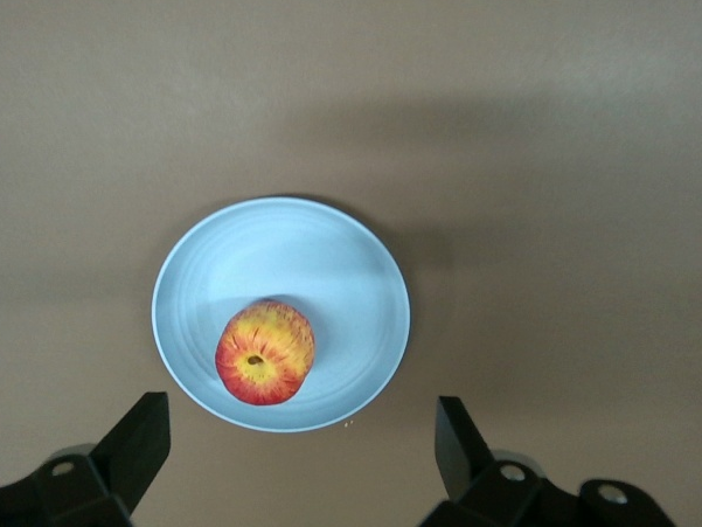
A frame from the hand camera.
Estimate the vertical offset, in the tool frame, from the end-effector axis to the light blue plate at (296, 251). Jog 45 millimetres up.
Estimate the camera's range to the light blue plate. Close to 355 millimetres.
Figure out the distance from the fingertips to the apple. About 157 millimetres.
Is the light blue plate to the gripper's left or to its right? Left!
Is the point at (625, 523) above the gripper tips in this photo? No.
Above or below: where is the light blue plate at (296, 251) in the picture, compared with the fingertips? In the picture, the light blue plate at (296, 251) is above the fingertips.
